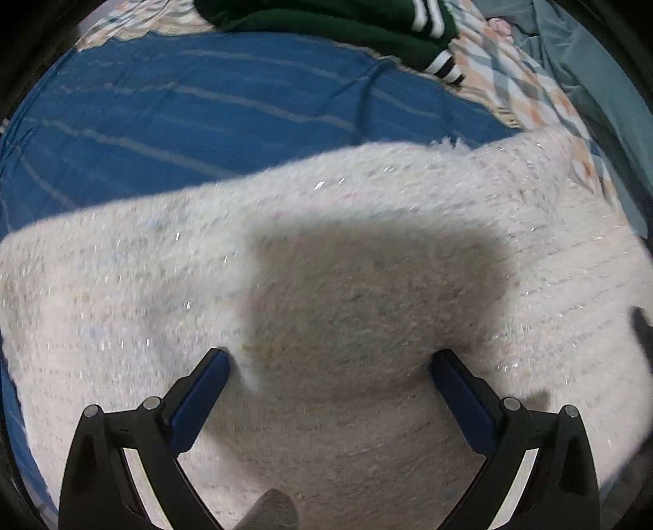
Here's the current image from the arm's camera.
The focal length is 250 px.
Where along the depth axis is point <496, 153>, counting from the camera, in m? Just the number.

0.118

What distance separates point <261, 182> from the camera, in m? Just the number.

0.105

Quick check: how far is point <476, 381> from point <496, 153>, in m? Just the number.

0.134

